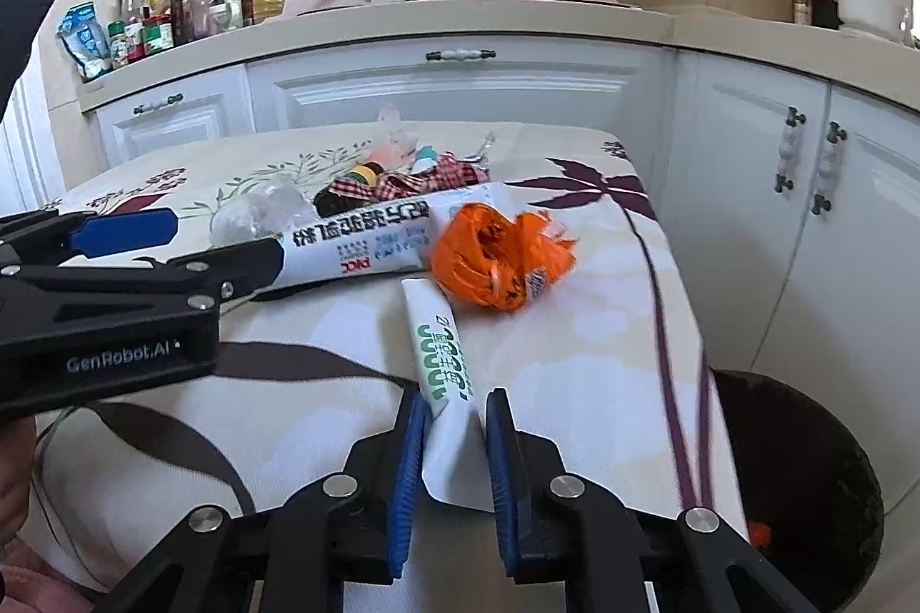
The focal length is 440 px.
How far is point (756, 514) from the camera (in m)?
0.34
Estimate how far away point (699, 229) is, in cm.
71.6
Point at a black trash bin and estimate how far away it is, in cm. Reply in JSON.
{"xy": [805, 476], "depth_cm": 30.8}
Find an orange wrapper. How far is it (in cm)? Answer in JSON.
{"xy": [491, 260], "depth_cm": 16.2}
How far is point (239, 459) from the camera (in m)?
0.12
